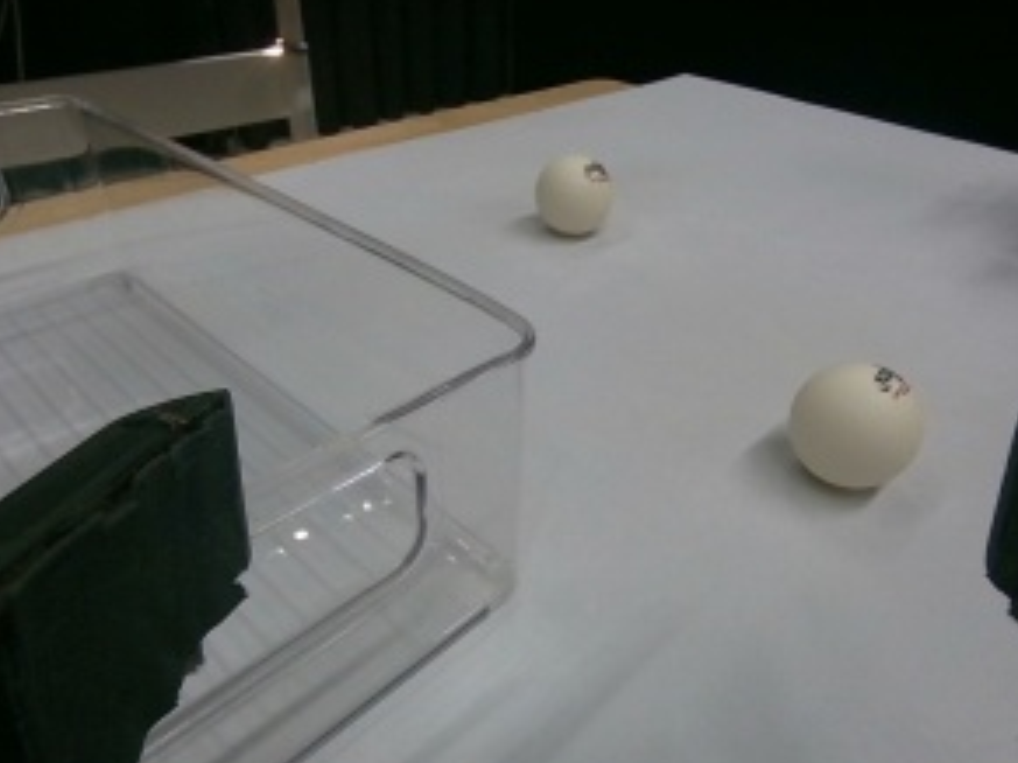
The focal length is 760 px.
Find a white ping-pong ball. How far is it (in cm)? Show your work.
Pixel: (858, 418)
Opposite edges: (857, 365), (857, 488)
Span in the image = 488 - 365 = 123 px
Physical span ≈ 3.7 cm
Distance from the camera = focal length · physical span / span in the image = 760 · 3.7 / 123 = 22.9 cm
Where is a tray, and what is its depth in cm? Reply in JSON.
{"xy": [110, 281], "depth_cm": 33.5}
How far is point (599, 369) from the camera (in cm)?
29.8
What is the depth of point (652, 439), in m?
0.26
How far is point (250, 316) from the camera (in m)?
0.27
